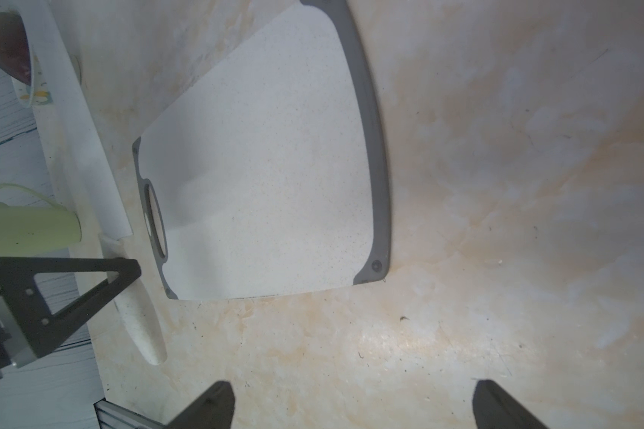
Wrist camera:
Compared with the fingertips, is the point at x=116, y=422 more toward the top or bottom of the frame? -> bottom
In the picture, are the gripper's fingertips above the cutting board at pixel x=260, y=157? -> no
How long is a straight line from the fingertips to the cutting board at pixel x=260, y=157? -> 19.3 cm
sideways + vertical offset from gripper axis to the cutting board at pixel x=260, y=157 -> left 8.5 cm, then up 4.4 cm
